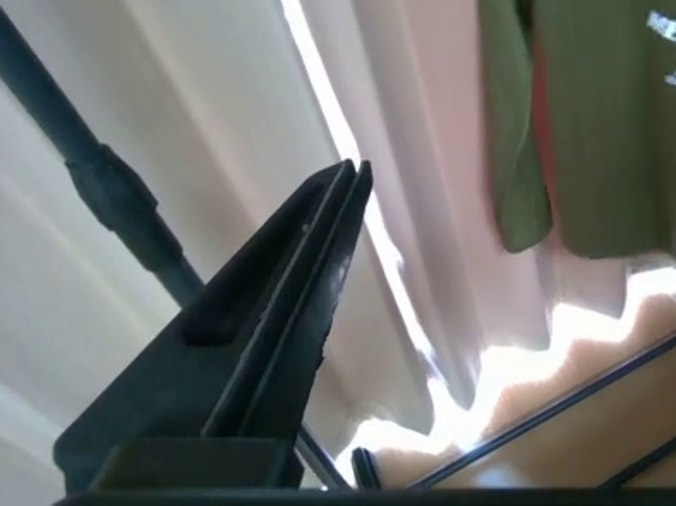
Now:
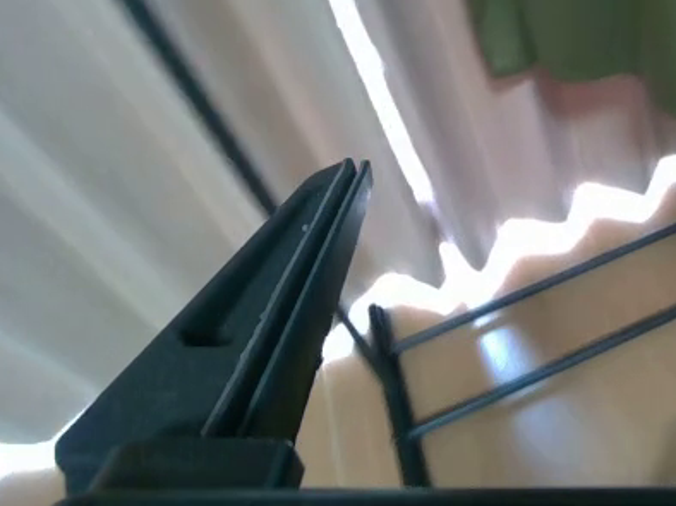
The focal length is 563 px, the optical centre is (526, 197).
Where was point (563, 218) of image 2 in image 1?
[547, 345]
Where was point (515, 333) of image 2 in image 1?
[509, 472]
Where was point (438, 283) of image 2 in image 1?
[427, 430]
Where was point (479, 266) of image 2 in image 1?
[468, 405]
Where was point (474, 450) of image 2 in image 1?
out of view
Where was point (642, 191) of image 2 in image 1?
[618, 315]
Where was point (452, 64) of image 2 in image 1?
[464, 238]
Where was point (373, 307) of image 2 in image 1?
[358, 451]
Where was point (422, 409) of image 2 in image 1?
out of view
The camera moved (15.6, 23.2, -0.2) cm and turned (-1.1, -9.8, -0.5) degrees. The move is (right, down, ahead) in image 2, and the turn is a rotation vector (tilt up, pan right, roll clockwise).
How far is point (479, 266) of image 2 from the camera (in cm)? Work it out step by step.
Same point in image 1: (468, 405)
Lens distortion: small
With the camera's turn undone = (468, 405) rotated by (1.1, 9.8, 0.5) degrees = (563, 392)
Parallax in y = 392 - 266 = 126 px
Pixels from centre = 392 - 197 = 195 px
Depth = (focal length × move down - pixels from centre × move ahead) / parallax = (563 × 23.2 - 195 × (-0.2)) / 126 = (13061.6 - (-39)) / 126 = 13100.6 / 126 = 104.0 cm
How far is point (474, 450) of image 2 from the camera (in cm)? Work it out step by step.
Same point in image 1: out of view, so can't triangulate
Estimated depth ≈ 88.1 cm
